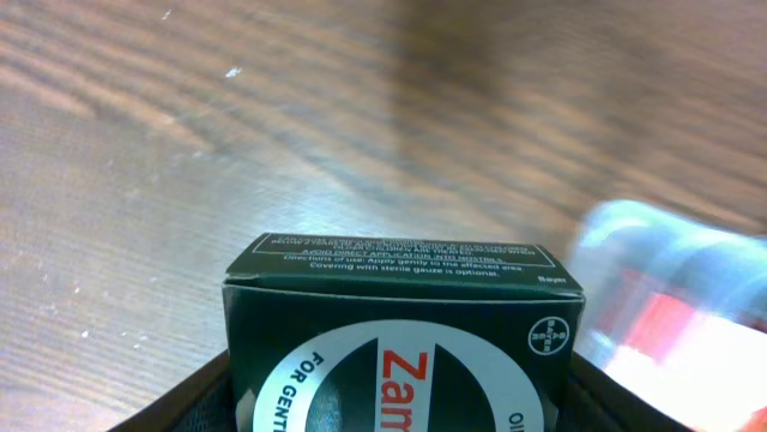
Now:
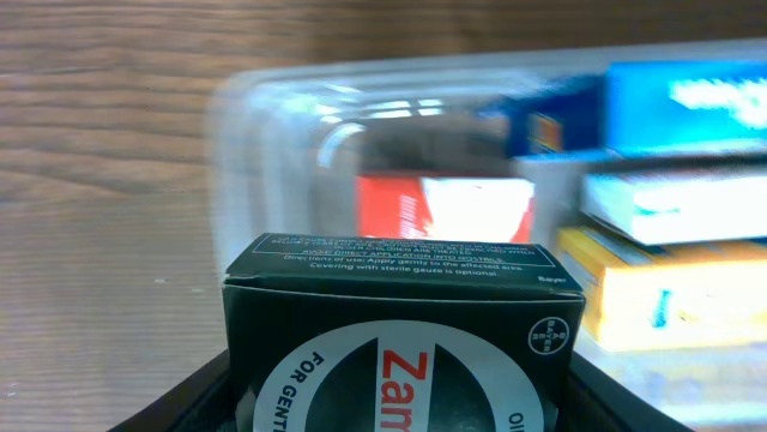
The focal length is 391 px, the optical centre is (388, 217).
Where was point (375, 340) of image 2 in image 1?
moved
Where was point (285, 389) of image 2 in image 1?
moved
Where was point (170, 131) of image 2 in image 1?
[451, 156]
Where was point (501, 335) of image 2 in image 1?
on the gripper
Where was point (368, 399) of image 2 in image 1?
moved
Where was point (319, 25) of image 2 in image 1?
[662, 115]
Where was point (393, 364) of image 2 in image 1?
moved
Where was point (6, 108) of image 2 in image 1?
[285, 63]
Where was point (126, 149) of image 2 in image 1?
[394, 155]
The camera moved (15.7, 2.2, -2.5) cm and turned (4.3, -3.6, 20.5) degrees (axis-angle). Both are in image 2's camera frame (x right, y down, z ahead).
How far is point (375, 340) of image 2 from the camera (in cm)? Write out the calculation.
In image 1: it moved, so can't triangulate
Estimated depth ~ 6.6 cm
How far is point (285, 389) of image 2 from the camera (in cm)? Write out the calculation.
In image 1: it moved, so can't triangulate
Estimated depth ~ 6.9 cm
